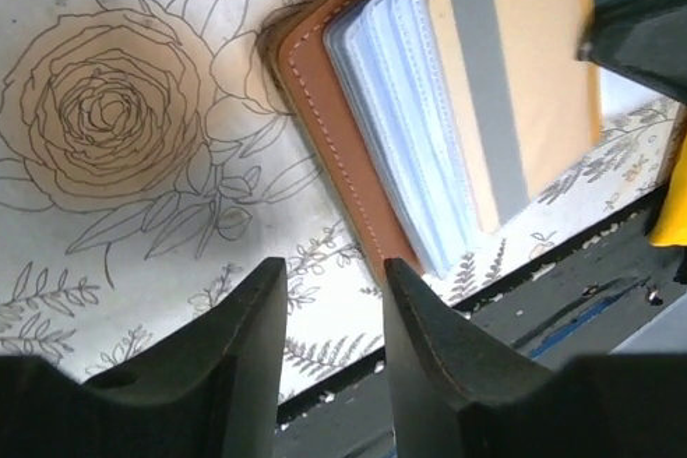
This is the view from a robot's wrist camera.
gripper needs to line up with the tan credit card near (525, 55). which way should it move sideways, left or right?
right

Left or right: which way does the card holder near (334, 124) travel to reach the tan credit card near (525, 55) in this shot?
right

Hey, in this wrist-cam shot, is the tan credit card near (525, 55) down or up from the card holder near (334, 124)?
up

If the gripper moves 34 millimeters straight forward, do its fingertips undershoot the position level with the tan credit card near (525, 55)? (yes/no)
yes

